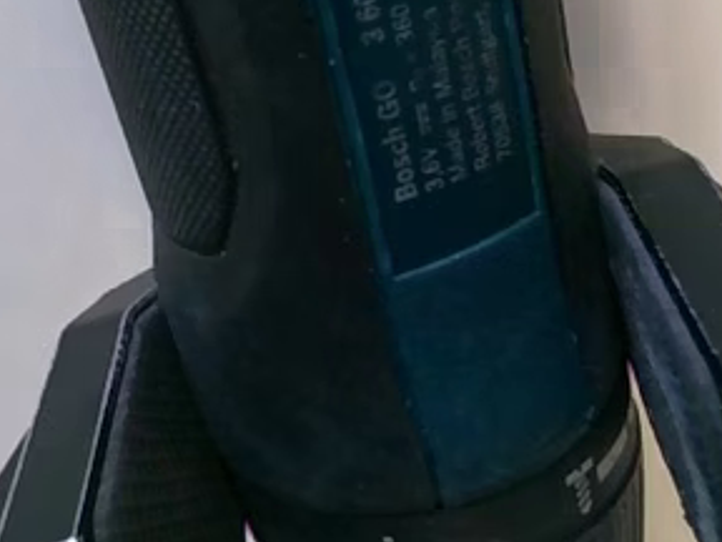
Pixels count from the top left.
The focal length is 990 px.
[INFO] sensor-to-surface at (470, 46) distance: 0.06 m
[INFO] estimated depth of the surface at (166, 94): 0.06 m
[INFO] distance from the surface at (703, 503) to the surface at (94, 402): 0.04 m
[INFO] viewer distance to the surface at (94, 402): 0.07 m
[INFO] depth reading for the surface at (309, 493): 0.08 m
